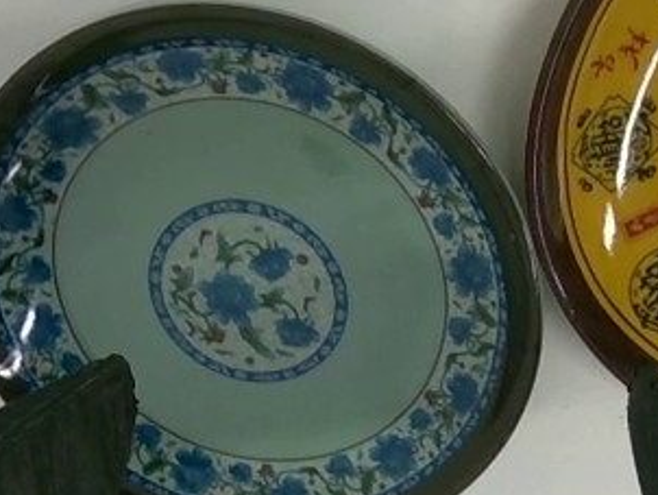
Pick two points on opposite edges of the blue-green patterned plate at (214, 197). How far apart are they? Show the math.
True span ≈ 14.8 cm
Opposite edges: (19, 72), (480, 469)
Span in pixels = √((480 - 19)² + (469 - 72)²) = 608 px
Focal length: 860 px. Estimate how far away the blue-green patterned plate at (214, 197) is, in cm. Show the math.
Distance = focal length × true span / span in pixels = 860 × 14.8 / 608 = 20.9 cm
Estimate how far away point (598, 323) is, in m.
0.207
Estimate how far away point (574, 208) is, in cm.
19.7
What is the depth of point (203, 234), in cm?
21.8
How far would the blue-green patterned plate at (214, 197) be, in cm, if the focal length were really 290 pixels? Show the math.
Distance = focal length × true span / span in pixels = 290 × 14.8 / 608 = 7.1 cm
